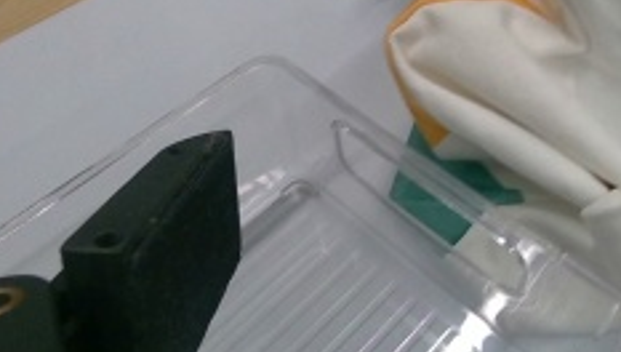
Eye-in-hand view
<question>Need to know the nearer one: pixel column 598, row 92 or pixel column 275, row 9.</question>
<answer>pixel column 598, row 92</answer>
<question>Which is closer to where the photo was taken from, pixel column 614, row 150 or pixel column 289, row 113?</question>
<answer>pixel column 614, row 150</answer>
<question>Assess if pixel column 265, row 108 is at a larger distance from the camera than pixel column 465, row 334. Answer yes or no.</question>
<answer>Yes.</answer>
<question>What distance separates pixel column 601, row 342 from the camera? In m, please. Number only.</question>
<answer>0.207</answer>
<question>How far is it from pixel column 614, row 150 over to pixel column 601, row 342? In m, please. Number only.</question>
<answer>0.073</answer>
